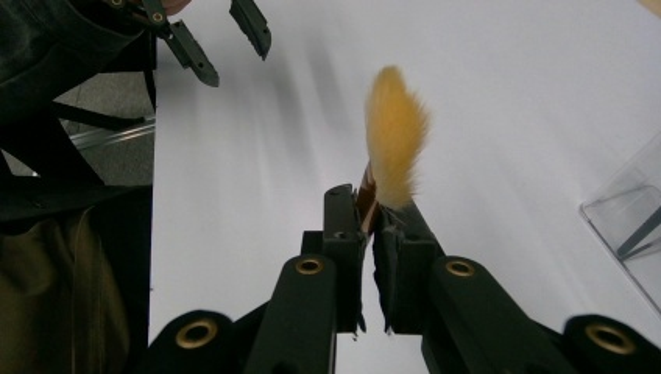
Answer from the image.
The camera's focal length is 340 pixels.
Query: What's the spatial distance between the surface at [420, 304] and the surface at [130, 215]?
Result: 44.8 cm
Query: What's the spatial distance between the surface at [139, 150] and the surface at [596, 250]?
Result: 121.2 cm
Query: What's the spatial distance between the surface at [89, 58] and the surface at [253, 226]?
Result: 21.8 cm
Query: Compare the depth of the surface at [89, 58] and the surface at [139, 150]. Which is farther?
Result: the surface at [139, 150]
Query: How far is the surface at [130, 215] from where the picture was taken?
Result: 43.0 cm
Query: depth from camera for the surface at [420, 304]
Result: 7.7 cm
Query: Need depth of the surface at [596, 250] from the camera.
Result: 22.7 cm
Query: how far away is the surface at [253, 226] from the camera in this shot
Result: 27.5 cm
